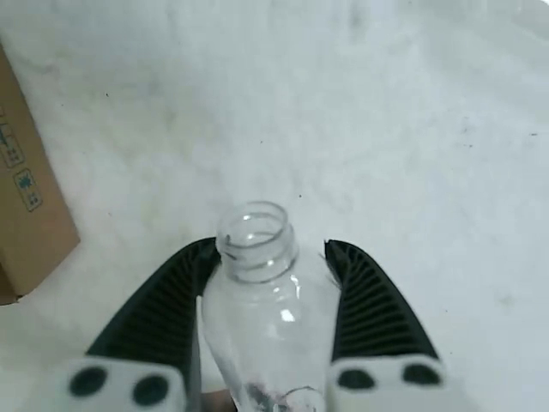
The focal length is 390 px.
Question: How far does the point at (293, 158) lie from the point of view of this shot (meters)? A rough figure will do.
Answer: 0.20 meters

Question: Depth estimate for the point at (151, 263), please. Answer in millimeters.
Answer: 228 millimeters

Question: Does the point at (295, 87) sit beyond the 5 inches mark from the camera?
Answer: yes

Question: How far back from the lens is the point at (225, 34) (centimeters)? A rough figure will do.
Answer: 18 centimeters

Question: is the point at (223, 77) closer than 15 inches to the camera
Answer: yes

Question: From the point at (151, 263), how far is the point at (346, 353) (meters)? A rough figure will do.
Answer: 0.17 meters

